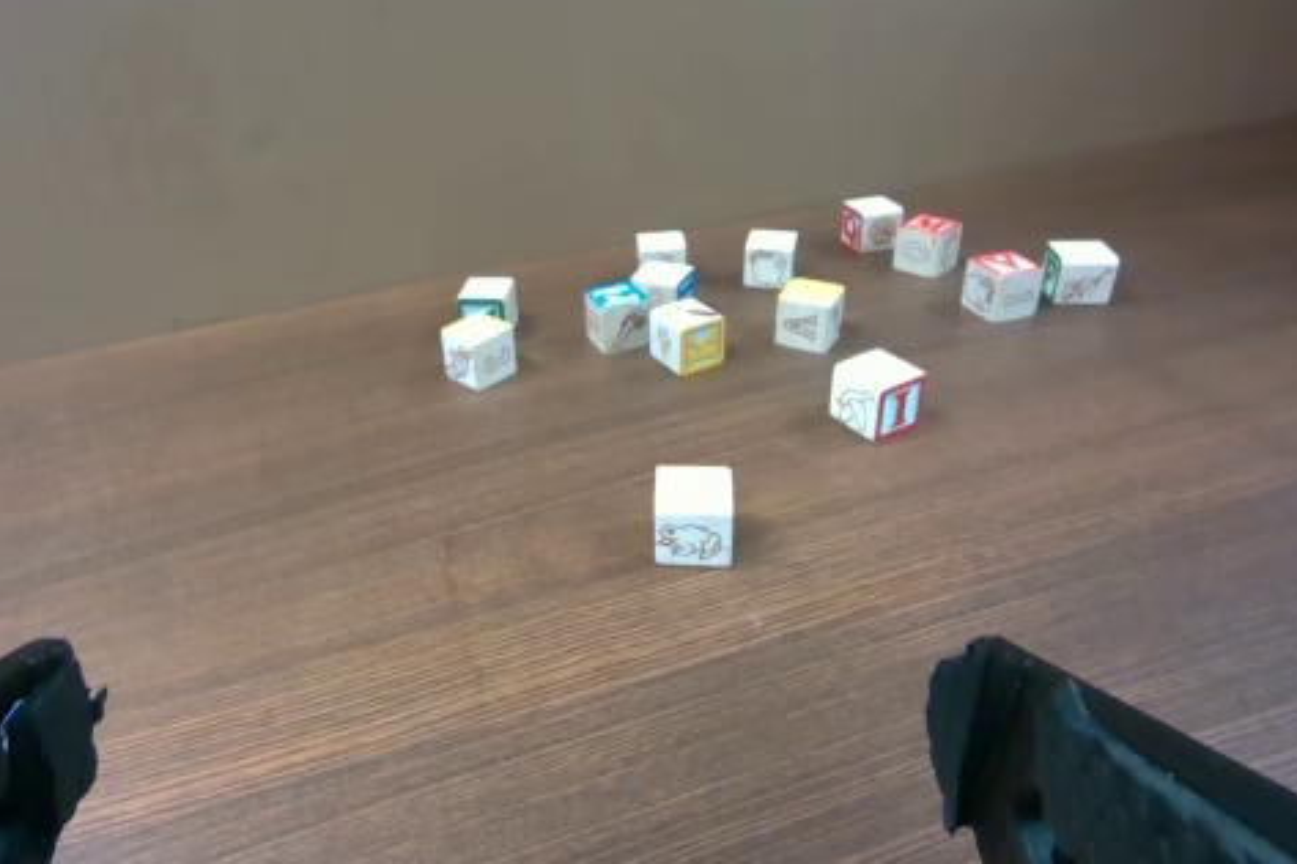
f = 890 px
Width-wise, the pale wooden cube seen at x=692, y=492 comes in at 3.0 centimetres.
